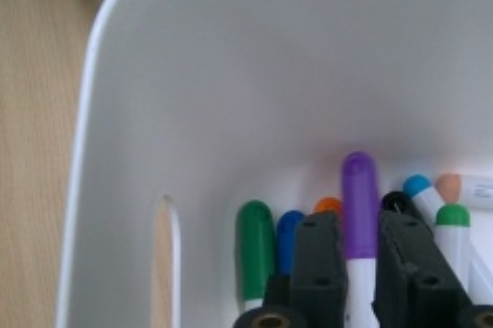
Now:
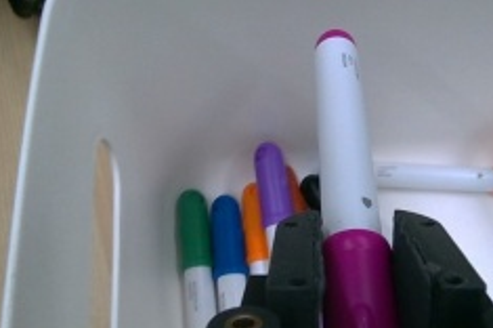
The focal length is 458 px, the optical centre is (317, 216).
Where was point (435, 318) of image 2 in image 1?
on the gripper
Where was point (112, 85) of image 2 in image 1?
[176, 120]
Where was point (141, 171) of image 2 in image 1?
[204, 201]
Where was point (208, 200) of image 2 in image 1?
[275, 215]
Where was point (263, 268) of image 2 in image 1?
hidden
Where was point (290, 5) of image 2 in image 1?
[418, 12]
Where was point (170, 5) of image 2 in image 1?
[258, 12]
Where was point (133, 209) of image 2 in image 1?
[195, 255]
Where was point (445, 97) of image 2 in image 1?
out of view
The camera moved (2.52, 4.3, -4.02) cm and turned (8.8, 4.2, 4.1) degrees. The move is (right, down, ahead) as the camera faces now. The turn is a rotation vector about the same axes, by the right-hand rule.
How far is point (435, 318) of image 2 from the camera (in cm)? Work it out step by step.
In image 1: it moves with the camera, so can't triangulate
Depth ≈ 7.2 cm
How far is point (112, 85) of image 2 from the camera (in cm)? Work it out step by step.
In image 1: (176, 120)
Lens distortion: small
Corrected for the turn = (176, 120) rotated by (-8.8, -4.2, -4.1) degrees = (137, 202)
Parallax in y = 202 − 85 = 117 px
Pixels from centre = 202 − 216 = -14 px
Depth = (focal length × move down − pixels from centre × move ahead) / parallax = (458 × 4.3 − (-14) × (-4.02)) / 117 = (1969.4 − 56.28) / 117 = 1913.12 / 117 = 16.4 cm
